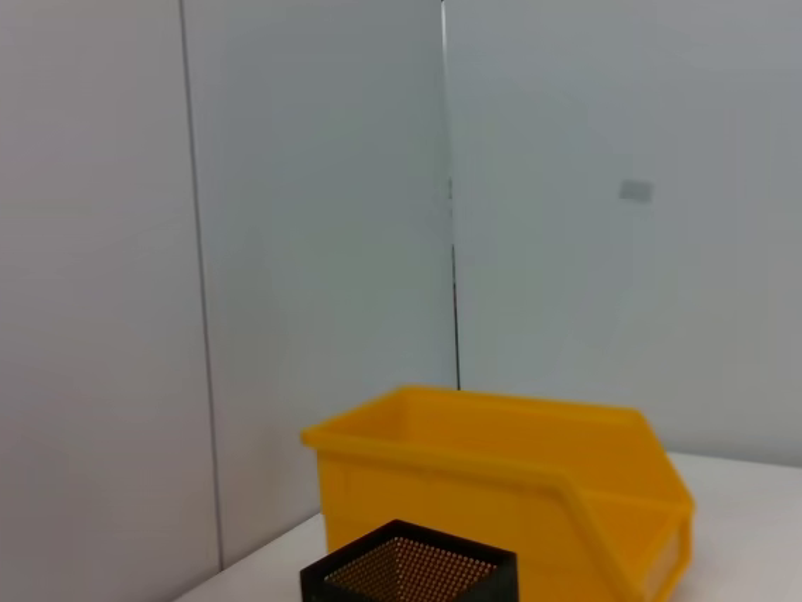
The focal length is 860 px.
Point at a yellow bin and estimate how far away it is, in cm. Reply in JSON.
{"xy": [570, 485], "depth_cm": 46.4}
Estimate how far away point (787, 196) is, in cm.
80.2
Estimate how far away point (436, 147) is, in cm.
92.7
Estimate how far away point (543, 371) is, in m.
0.935
